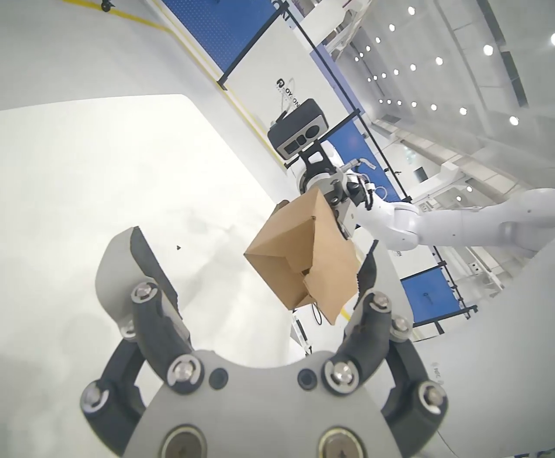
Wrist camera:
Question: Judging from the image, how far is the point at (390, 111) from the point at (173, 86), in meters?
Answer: approx 6.801 meters

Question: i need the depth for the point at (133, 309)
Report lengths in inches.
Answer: 2.8 inches.

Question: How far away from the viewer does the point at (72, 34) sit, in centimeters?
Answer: Roughly 114.1 centimeters from the viewpoint.

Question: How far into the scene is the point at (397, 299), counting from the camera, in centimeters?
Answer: 8.2 centimeters or so.

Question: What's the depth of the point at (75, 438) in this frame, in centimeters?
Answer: The depth is 15.5 centimeters.

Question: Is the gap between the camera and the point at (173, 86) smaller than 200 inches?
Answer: yes

